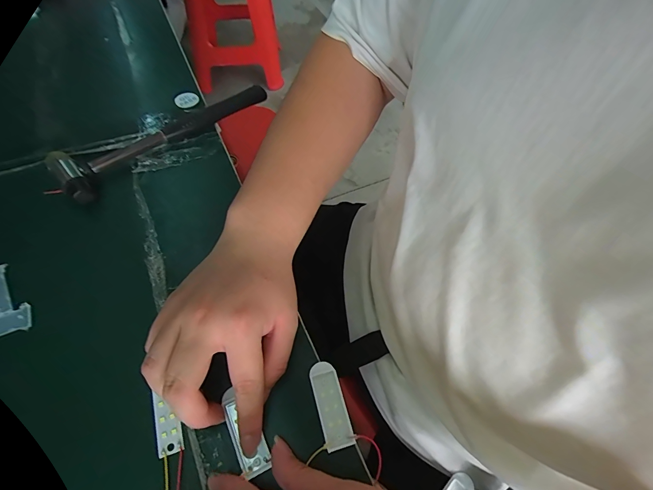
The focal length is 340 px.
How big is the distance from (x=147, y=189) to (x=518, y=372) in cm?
34.7

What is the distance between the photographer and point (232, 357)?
8.68 inches

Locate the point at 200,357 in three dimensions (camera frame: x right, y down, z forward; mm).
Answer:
(-78, 70, 214)

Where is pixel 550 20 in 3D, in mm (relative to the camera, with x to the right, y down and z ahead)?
(95, -96, 146)

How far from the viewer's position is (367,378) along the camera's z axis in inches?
12.86

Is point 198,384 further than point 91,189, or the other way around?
point 91,189

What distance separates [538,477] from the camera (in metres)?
0.233

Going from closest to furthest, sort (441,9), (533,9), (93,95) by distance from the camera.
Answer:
(533,9) < (441,9) < (93,95)

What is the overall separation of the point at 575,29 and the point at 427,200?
123 mm

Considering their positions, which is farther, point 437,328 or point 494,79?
point 437,328

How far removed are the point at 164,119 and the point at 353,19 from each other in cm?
23.6

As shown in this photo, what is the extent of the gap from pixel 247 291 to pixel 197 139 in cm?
22.7

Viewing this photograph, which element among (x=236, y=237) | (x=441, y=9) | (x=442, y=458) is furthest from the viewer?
(x=442, y=458)

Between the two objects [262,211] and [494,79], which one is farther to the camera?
[262,211]

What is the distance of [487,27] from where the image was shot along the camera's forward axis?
0.173 meters

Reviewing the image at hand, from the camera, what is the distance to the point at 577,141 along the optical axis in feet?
0.492

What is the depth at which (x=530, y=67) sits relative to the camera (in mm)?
156

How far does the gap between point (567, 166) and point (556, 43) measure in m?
0.052

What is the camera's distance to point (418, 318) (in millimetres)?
247

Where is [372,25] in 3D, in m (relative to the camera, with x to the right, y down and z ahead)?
(0.040, -0.190, 0.298)

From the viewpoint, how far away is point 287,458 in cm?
22.0

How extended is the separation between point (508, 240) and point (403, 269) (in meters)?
0.082

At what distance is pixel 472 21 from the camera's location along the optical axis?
181 mm
